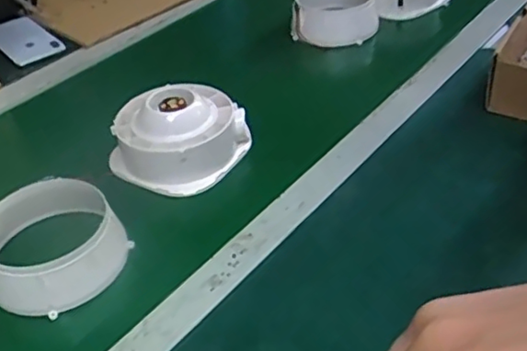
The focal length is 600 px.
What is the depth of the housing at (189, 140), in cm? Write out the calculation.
Edges: (111, 133), (251, 133)
True size ≈ 15.3 cm
Apparent size = 251 - 111 = 140 px
Depth = focal length * true size / apparent size = 600 * 15.3 / 140 = 65.6 cm
